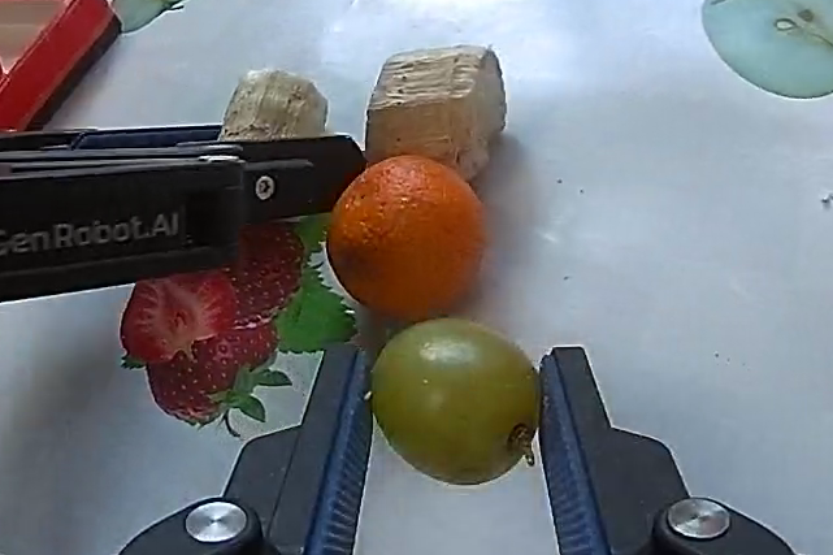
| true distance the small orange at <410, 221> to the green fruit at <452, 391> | 66 millimeters |
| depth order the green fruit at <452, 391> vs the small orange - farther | The small orange |
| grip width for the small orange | 35 millimeters |
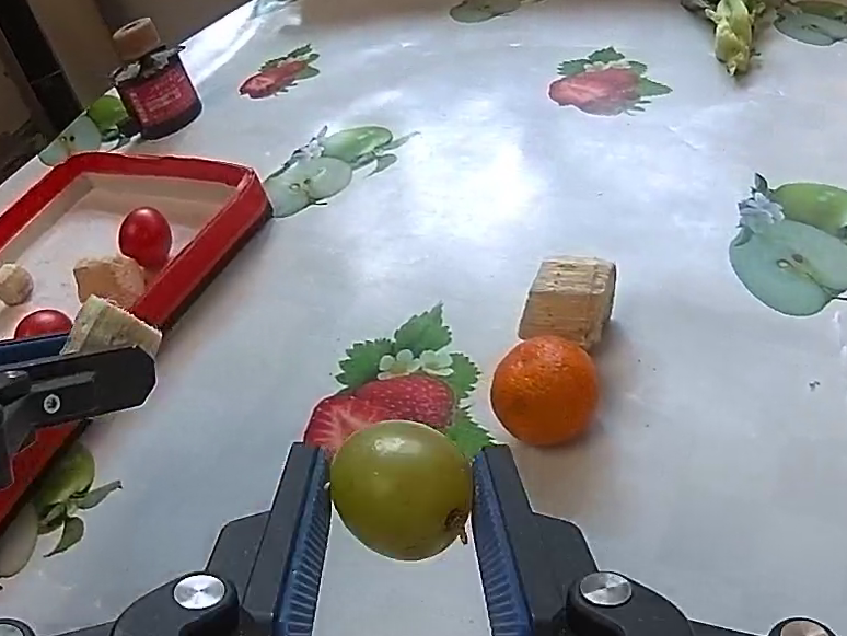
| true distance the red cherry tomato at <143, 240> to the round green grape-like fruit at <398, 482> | 281 millimeters |
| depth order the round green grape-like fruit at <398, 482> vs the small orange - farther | The small orange |
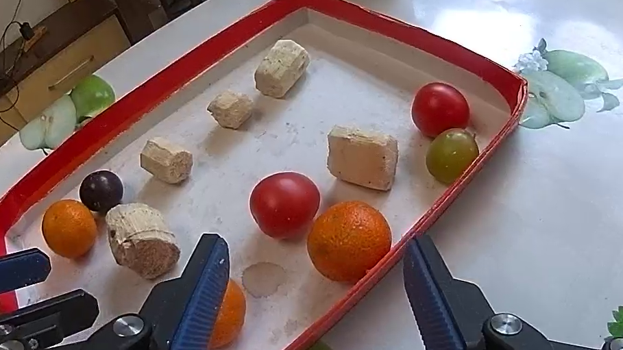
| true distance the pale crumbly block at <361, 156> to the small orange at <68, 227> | 168 millimeters |
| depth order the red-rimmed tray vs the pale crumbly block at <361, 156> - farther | The red-rimmed tray |
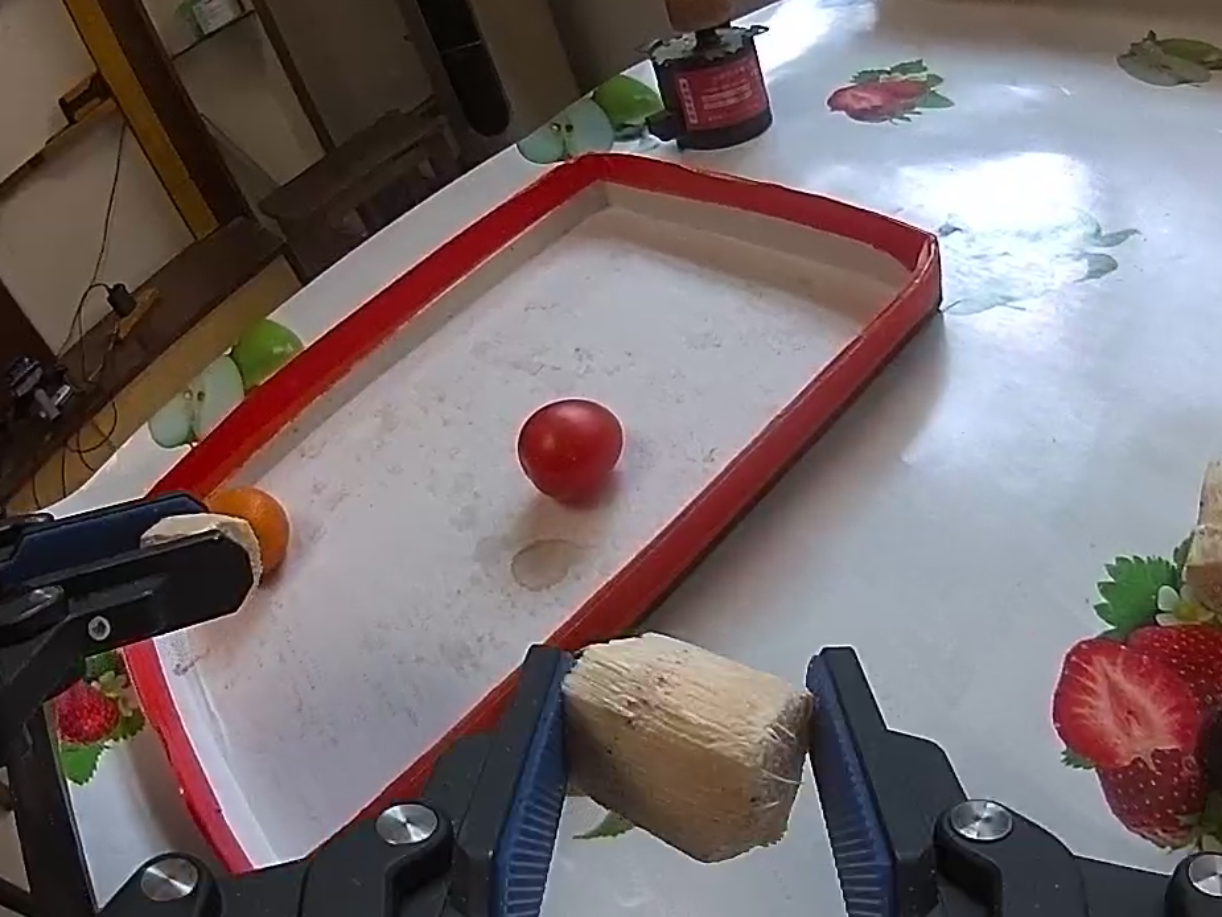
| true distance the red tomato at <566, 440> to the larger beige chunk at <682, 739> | 160 millimeters |
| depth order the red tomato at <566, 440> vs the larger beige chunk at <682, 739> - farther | The red tomato |
